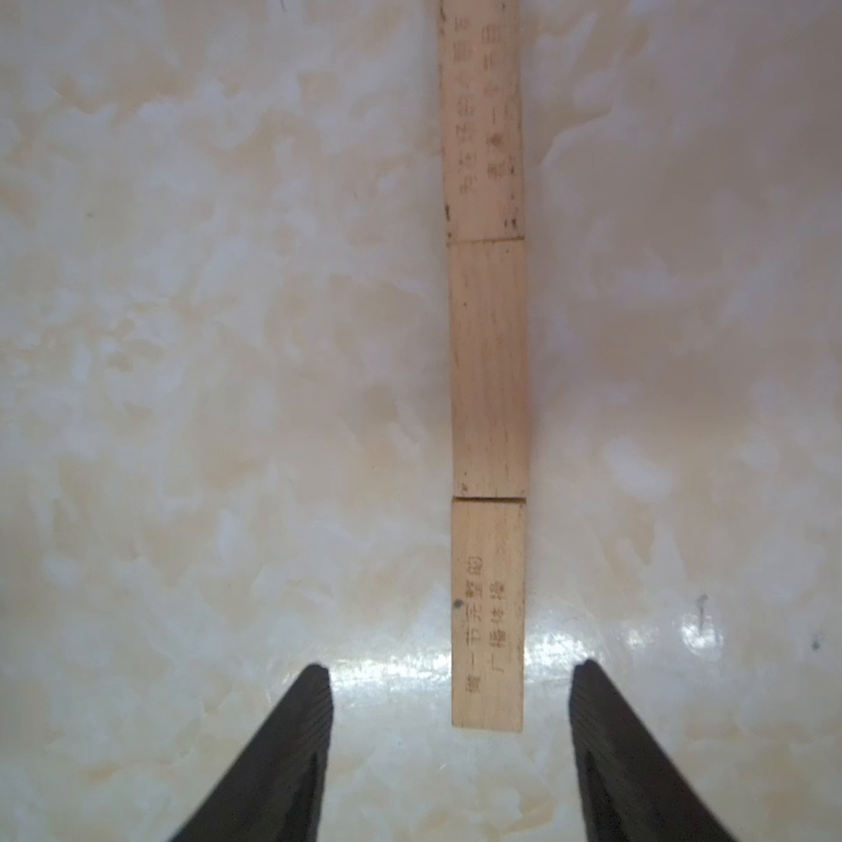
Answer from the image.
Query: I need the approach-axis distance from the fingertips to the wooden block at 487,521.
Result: The wooden block at 487,521 is 6.2 cm ahead.
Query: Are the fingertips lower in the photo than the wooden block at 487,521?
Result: Yes.
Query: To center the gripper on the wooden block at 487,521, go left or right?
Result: Right, judging by the image.
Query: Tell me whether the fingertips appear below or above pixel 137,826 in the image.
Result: In the image, the fingertips are above pixel 137,826.
